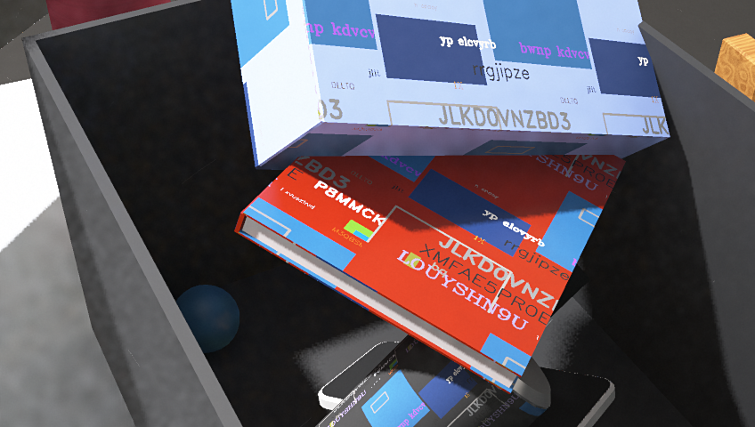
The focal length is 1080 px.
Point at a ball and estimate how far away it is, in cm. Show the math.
Pixel: (210, 316)
Edges: (196, 285), (228, 343)
Span in pixels = sqrt((228 - 196)**2 + (343 - 285)**2) = 66 px
Physical span ~ 4.1 cm
Depth = focal length * physical span / span in pixels = 1080 * 4.1 / 66 = 67.1 cm
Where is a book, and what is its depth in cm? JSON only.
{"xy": [441, 242], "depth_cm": 47.3}
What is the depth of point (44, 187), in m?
0.81
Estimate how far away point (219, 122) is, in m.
0.65
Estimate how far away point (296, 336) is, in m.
0.69
